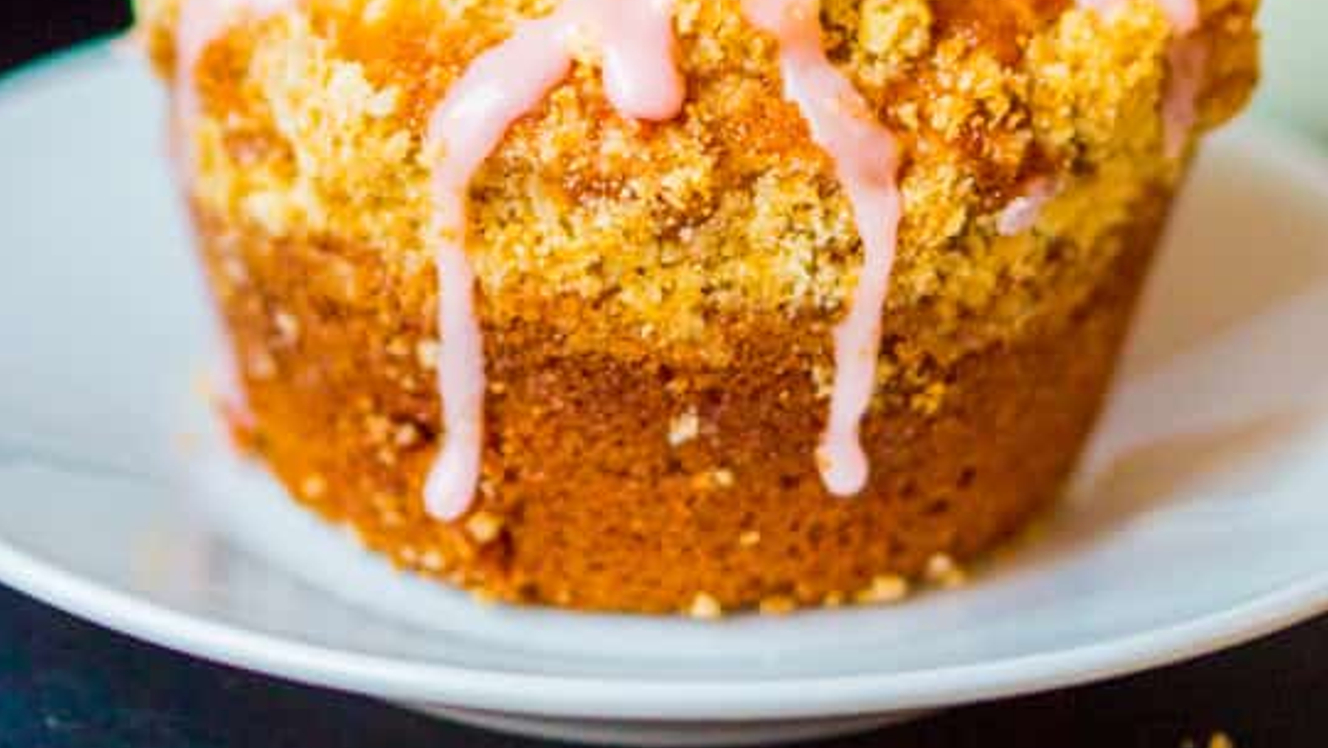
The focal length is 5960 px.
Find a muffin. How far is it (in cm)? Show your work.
Location: (682, 119)
Opposite edges: (161, 70), (1184, 168)
Size in the image = sqrt((1184 - 161)**2 + (168 - 70)**2) = 1028 px
Actual size ~ 7.3 cm
Depth = focal length * actual size / size in the image = 5960 * 7.3 / 1028 = 42.3 cm
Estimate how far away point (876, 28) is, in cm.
41.7
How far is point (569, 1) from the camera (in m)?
0.416
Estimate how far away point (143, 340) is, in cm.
45.4
